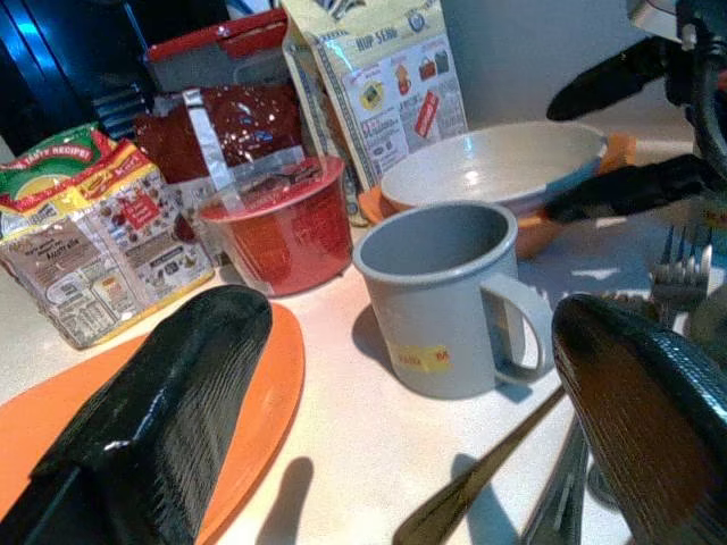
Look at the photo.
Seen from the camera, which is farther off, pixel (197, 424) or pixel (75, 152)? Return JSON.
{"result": "pixel (75, 152)"}
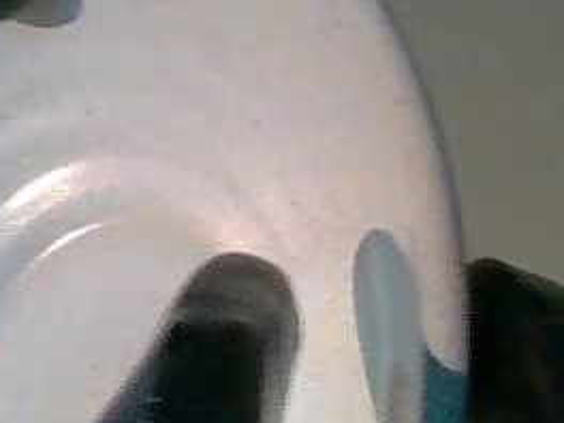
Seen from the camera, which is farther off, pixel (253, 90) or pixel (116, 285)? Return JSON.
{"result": "pixel (116, 285)"}
